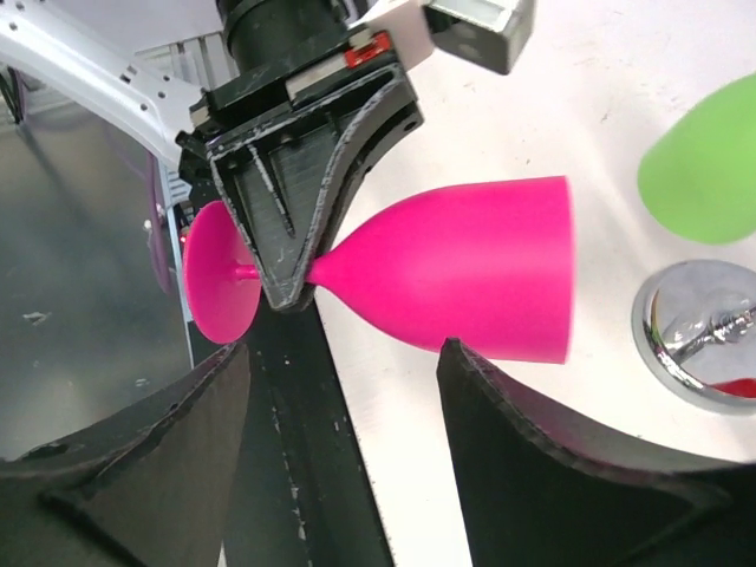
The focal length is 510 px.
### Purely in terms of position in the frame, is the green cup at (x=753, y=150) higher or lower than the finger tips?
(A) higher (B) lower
(A) higher

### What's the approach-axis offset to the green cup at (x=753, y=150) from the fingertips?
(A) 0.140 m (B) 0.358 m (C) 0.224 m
(A) 0.140 m

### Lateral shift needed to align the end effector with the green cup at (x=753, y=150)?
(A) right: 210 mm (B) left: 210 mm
(A) right: 210 mm

